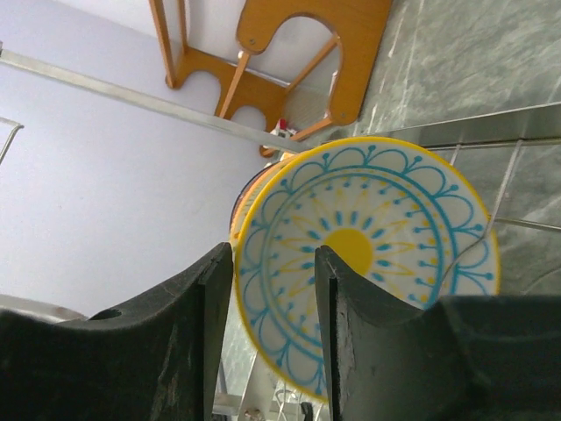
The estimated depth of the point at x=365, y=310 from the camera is 0.074 m.
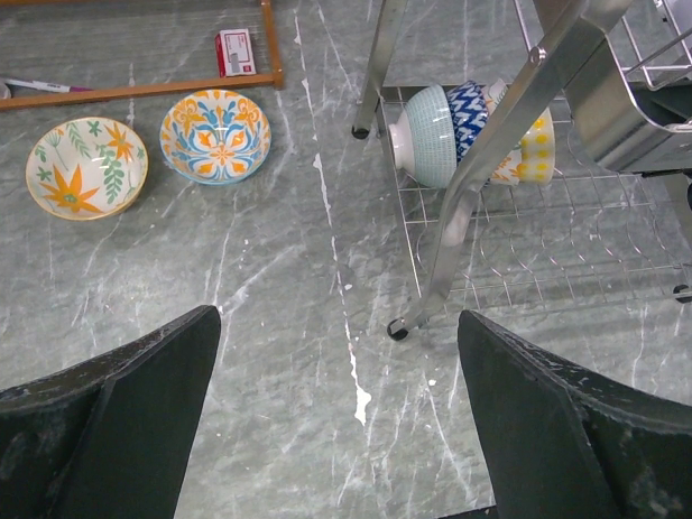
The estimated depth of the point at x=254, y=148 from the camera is 0.527 m.
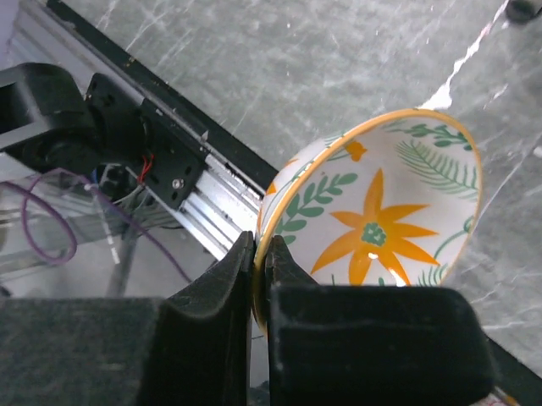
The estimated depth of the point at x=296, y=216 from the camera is 0.160 m.
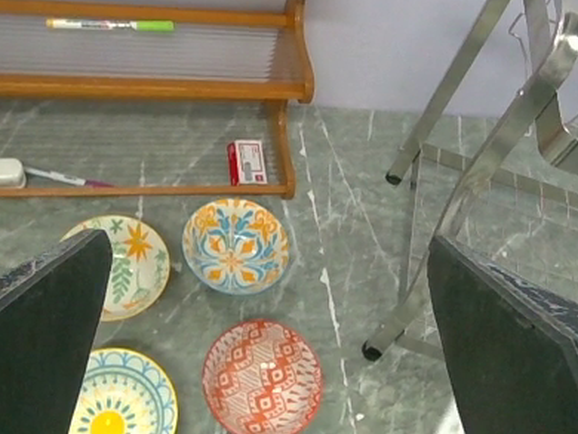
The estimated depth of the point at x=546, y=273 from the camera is 0.801 m.
